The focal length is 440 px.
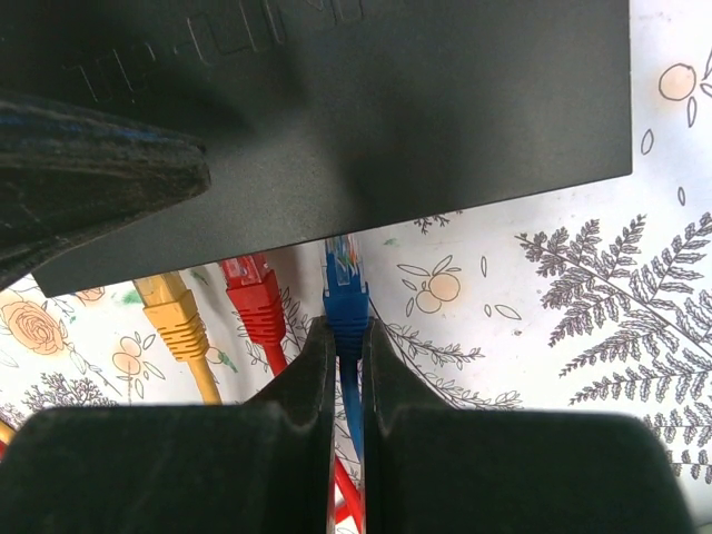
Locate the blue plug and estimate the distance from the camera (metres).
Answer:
(347, 300), 0.125 metres

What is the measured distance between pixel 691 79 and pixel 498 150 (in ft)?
0.180

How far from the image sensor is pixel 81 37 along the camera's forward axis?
0.315ft

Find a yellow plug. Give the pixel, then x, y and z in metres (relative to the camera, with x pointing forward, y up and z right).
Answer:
(172,312), at (0.134, -0.012, -0.057)

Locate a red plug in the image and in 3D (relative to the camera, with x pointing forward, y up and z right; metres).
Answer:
(258, 303), at (0.131, -0.009, -0.029)

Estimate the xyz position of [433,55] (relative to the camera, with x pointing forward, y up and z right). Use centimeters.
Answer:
(8.9, 4.4, 1.6)

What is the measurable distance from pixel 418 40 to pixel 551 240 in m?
0.071

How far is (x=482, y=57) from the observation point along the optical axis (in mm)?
87

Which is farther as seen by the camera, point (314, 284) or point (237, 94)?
point (314, 284)

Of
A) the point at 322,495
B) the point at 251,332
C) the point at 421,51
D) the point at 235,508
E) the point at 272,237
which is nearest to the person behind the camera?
the point at 235,508

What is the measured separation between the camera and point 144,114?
0.102 meters

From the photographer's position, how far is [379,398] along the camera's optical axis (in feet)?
0.265

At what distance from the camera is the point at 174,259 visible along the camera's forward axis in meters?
0.118

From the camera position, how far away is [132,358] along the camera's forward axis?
0.180 metres

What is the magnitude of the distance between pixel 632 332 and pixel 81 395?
223mm

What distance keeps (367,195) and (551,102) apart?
4.3 centimetres

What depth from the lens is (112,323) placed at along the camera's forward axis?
17.4 centimetres

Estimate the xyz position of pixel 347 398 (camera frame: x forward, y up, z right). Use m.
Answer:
(0.131, -0.038, -0.003)

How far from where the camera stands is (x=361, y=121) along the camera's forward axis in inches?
3.79

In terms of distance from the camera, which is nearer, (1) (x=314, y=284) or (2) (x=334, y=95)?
(2) (x=334, y=95)
